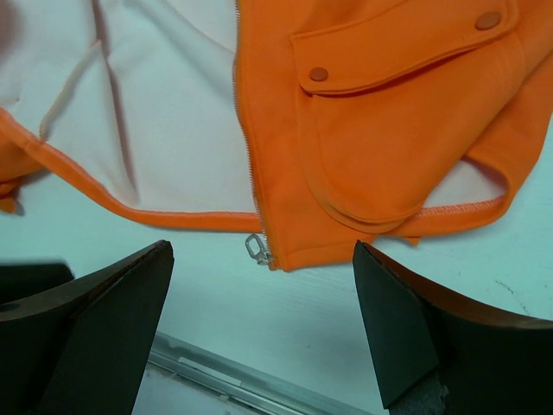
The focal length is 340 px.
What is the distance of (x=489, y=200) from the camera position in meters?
0.25

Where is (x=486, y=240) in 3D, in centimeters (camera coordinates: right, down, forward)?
(17.2, 2.3, 27.6)

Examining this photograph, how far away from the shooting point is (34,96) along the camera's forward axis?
37.6 cm

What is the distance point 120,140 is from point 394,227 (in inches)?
12.25

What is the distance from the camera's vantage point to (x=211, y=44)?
338 millimetres

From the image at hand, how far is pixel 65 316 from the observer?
7.4 centimetres

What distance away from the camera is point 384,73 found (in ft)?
0.88

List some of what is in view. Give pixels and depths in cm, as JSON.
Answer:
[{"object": "flap pocket", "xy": [397, 104], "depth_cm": 26.2}]

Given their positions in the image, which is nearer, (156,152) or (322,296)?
(322,296)

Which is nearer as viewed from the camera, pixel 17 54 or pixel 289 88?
pixel 289 88

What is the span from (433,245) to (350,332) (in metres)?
0.11

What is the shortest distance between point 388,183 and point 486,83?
0.310 feet

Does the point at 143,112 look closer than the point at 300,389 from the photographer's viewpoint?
No

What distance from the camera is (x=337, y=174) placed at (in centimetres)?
26.8

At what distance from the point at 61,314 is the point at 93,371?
2.2 cm

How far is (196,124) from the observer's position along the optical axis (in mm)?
357

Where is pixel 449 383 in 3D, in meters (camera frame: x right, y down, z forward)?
(0.036, 0.035, 0.069)

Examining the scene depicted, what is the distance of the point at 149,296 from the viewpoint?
12.3 centimetres
